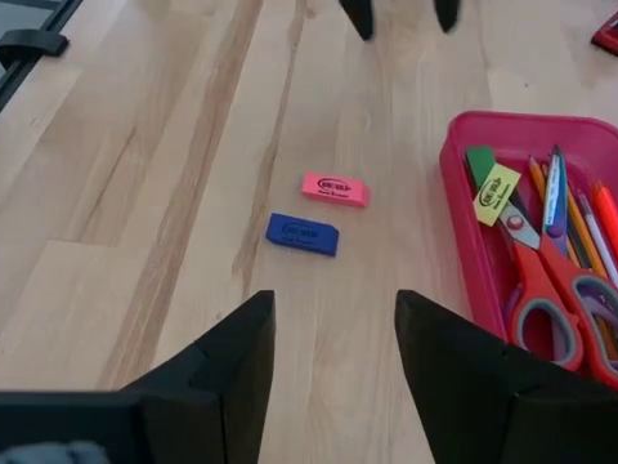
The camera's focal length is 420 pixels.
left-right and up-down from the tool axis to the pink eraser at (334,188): Right 18 mm, down 22 mm
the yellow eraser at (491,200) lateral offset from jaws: Right 130 mm
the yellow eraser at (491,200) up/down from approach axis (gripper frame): Down 26 mm
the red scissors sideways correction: Right 156 mm
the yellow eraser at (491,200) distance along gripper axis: 193 mm
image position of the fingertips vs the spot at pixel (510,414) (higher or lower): Higher
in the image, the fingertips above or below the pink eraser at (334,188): Below
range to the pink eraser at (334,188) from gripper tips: 212 mm
